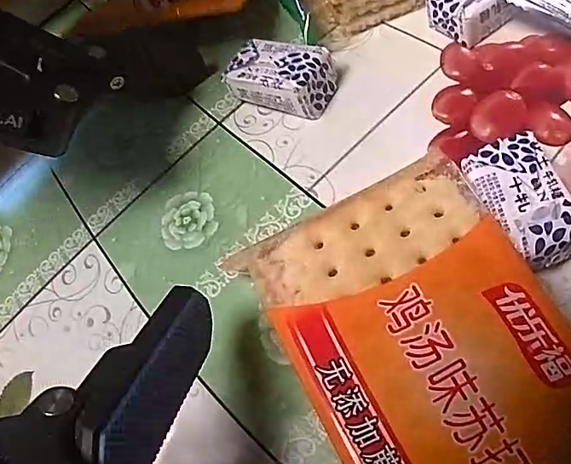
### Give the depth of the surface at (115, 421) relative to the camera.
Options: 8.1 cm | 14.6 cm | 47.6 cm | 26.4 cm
8.1 cm

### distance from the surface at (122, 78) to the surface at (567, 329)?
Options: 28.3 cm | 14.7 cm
14.7 cm

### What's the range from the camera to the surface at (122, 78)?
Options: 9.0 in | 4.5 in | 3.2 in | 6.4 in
6.4 in

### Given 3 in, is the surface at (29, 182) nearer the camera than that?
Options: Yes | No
No

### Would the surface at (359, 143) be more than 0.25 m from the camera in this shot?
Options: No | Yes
No

